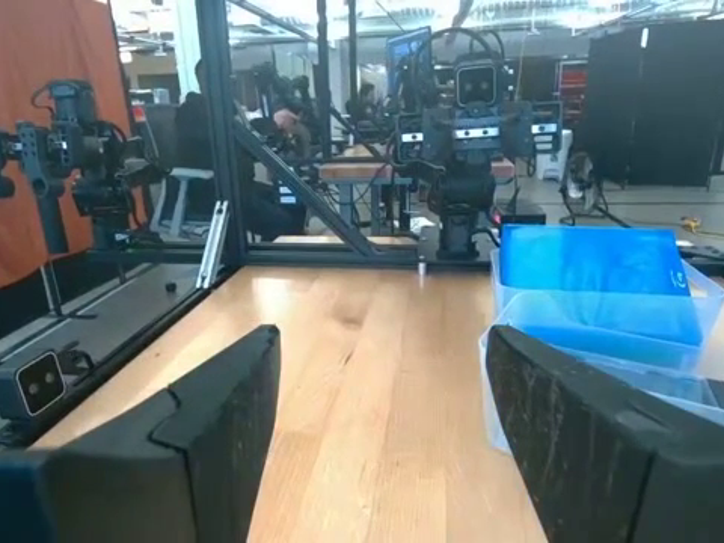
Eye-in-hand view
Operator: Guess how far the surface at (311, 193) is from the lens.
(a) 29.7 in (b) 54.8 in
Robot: a
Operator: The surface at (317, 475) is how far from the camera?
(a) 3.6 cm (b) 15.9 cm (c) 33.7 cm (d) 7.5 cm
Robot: c
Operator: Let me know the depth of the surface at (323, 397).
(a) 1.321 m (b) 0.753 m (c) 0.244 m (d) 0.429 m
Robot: d
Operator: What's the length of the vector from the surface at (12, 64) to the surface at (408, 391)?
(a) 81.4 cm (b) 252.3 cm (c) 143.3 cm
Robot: b
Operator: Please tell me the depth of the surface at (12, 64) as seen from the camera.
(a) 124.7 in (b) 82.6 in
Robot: b
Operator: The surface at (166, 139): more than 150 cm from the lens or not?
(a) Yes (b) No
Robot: a
